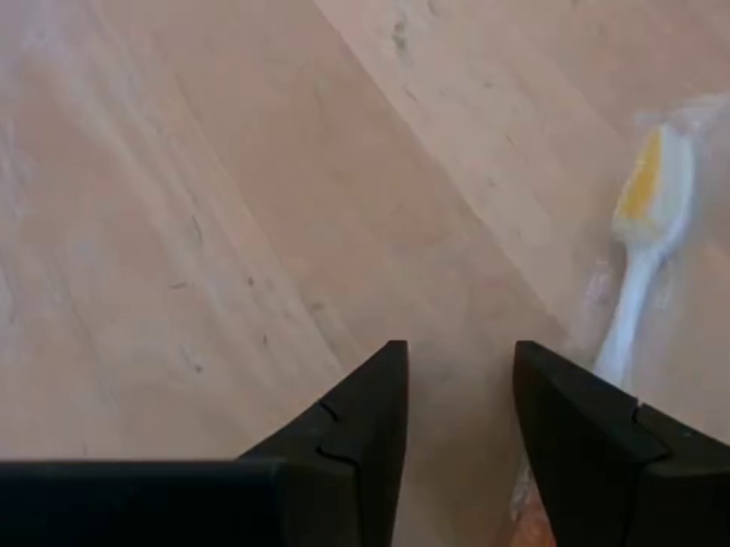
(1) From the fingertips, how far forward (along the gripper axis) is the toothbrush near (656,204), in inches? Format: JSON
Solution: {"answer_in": 0.9}
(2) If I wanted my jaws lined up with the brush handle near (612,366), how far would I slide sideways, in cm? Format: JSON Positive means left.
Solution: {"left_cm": -3.4}
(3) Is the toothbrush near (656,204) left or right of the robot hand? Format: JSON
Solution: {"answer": "right"}
